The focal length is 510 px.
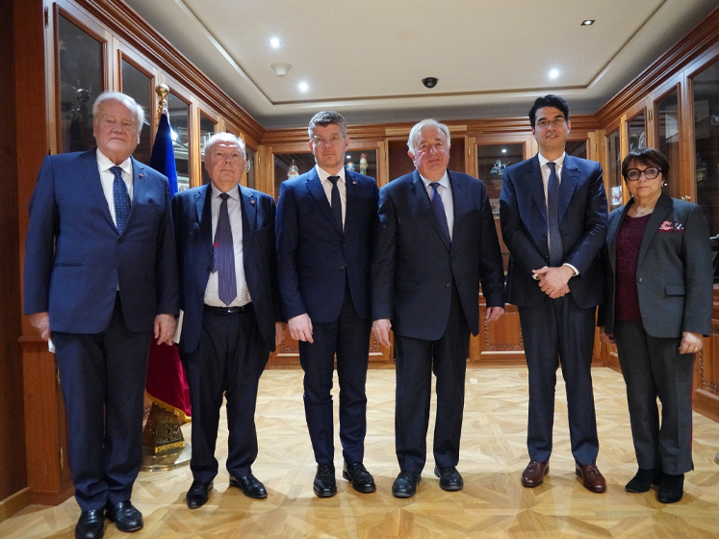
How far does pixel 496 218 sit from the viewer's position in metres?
5.29

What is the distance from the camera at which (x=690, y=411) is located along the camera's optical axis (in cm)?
197

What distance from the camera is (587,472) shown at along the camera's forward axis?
211 cm

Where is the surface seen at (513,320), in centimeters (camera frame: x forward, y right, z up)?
(505, 154, -52)

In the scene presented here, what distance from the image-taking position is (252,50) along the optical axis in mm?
3832

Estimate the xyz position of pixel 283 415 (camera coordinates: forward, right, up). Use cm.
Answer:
(347, -52, -100)

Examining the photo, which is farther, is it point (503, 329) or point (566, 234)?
point (503, 329)

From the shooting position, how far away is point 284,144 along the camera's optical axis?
17.7ft

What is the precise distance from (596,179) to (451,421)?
1.20 meters

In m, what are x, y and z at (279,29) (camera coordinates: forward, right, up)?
(3.51, -0.55, 1.66)

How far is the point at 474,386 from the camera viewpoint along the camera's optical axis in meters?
4.22

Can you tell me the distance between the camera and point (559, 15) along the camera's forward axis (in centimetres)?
334

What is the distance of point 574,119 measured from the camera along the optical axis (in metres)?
5.00

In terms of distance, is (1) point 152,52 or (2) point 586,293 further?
(1) point 152,52

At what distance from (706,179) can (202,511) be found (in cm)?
348

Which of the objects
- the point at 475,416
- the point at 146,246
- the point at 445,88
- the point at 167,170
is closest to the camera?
the point at 146,246

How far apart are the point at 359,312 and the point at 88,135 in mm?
1644

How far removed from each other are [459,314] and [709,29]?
2560mm

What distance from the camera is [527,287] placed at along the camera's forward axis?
2148 mm

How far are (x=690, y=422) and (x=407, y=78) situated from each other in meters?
3.45

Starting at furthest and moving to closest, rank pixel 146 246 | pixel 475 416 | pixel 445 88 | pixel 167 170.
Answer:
pixel 445 88 → pixel 475 416 → pixel 167 170 → pixel 146 246

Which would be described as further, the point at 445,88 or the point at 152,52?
the point at 445,88

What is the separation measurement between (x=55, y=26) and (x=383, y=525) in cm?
249
